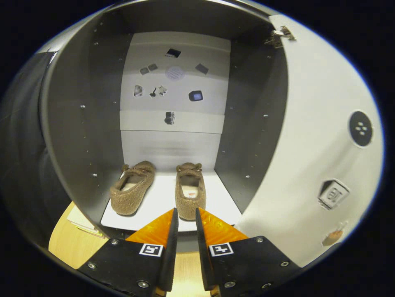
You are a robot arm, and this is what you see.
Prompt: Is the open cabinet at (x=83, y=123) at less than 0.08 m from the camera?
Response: no

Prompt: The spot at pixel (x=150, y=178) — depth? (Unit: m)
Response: 0.339 m

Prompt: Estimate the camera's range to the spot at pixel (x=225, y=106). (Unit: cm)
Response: 42.4 cm

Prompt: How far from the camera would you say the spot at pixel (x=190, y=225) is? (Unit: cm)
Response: 24.3 cm

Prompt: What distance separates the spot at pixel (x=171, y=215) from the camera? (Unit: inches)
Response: 5.0 in

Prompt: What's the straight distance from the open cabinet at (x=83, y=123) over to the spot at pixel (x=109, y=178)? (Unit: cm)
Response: 18.8 cm

